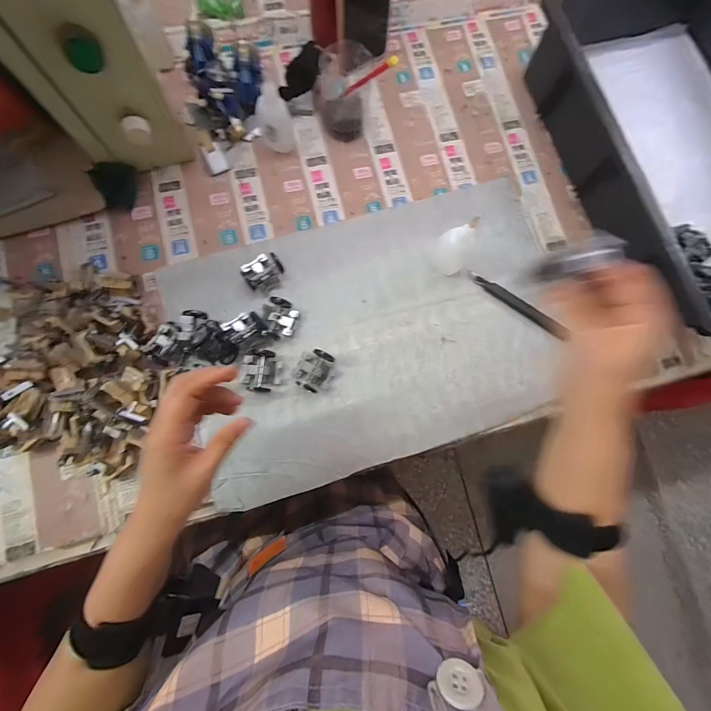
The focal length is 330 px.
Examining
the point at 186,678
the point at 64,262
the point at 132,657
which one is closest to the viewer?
the point at 186,678

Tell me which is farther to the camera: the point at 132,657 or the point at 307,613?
the point at 132,657

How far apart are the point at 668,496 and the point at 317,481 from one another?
137.4 centimetres

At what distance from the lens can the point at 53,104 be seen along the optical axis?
1.047ft

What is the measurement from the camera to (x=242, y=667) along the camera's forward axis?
211 millimetres

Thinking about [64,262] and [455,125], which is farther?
[455,125]

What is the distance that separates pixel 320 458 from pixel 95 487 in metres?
0.24

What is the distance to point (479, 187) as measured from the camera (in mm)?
450

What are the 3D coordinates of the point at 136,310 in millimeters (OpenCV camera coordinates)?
(-244, -50, 364)

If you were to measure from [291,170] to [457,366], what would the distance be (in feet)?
1.10

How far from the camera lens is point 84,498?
348mm

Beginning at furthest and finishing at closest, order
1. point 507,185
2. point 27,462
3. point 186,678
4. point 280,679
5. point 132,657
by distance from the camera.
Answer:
1. point 507,185
2. point 27,462
3. point 132,657
4. point 186,678
5. point 280,679

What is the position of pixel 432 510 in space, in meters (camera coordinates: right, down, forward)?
(0.249, 0.498, 1.052)

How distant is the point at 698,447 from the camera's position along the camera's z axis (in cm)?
112.2

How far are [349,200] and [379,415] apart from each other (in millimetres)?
284

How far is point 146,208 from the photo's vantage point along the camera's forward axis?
0.41 metres

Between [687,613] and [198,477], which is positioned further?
[687,613]

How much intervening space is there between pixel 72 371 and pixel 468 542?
109.4cm

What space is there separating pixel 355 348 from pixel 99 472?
0.30 m

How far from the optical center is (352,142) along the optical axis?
17.57 inches

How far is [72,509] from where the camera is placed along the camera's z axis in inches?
13.60

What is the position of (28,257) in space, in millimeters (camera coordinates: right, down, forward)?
(-384, -115, 383)

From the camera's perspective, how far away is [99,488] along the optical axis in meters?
0.34
